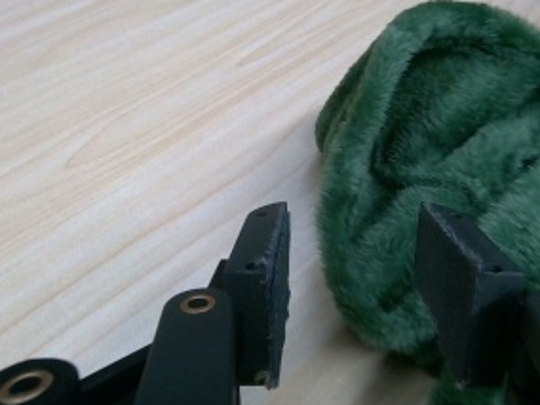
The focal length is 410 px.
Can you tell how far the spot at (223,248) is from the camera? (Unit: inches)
Roughly 6.7 in from the viewpoint.

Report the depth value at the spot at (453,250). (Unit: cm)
It's roughly 8.0 cm from the lens.

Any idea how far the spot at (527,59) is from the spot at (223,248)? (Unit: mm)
About 142 mm apart.

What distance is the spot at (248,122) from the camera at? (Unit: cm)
It's 20.7 cm away.

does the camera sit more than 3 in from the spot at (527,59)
yes

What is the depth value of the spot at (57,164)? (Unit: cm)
Depth: 19.2 cm.

